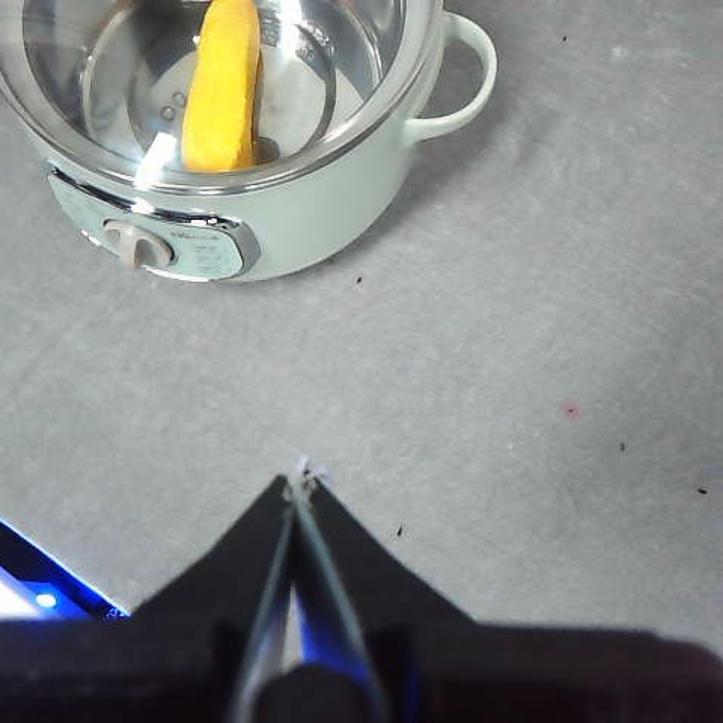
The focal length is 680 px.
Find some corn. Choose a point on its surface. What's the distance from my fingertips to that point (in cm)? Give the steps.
Where the fingertips would meet: at (302, 490), depth ~ 13.4 cm
Corn: at (223, 85), depth ~ 38.6 cm
Ahead = object depth - fingertip depth = 38.6 - 13.4 = 25.2 cm
Right of the fingertips ~ -4.5 cm
Down from the fingertips ~ -18.2 cm
Straight-line distance = sqrt(ahead**2 + right**2 + down**2) = sqrt(25.2**2 + (-4.5)**2 + (-18.2)**2) = 31.4 cm
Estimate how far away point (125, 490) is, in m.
0.423
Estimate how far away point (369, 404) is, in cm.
43.4
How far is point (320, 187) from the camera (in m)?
0.341
